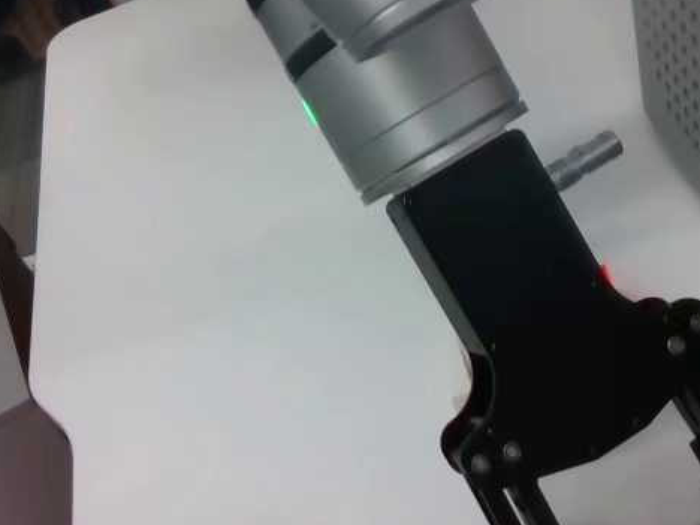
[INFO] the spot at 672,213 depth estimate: 16.2 in
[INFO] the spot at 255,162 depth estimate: 21.2 in
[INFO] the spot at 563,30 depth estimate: 21.0 in
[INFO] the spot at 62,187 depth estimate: 22.9 in
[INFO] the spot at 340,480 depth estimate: 14.5 in
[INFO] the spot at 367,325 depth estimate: 16.6 in
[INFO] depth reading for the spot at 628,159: 17.5 in
